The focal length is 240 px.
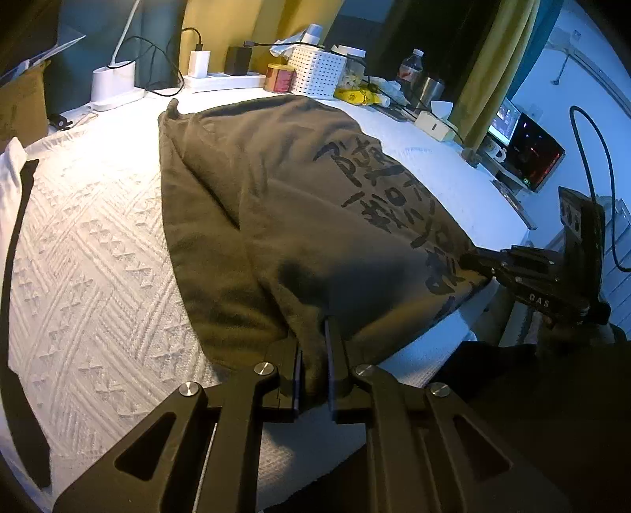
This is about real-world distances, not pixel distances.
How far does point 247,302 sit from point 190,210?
0.267 feet

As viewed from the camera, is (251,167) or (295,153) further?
(295,153)

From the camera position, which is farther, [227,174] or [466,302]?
[466,302]

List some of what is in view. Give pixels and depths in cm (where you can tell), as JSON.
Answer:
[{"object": "black strap", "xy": [14, 243]}, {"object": "white textured tablecloth", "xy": [91, 253]}, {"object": "olive-green T-shirt", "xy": [284, 205], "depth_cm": 16.2}, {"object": "monitor", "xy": [532, 152]}]

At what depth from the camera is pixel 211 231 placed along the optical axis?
14.1 cm

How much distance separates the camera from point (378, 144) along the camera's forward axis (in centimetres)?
27.6

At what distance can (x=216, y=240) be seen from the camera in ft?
0.453

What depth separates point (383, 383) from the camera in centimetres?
6.9

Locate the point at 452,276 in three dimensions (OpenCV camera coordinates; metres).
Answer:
(0.121, 0.013, 0.186)

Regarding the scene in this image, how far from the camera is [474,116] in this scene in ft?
2.028

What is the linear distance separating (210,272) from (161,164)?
125 millimetres

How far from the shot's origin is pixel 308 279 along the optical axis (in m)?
0.127

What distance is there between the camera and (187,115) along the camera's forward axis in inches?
8.59

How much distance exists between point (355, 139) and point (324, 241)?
17.8 cm

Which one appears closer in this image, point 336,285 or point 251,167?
point 336,285

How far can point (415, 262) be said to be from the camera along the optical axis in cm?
17.4

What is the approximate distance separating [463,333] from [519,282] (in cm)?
6.6

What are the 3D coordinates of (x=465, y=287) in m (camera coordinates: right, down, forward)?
(0.129, 0.023, 0.176)
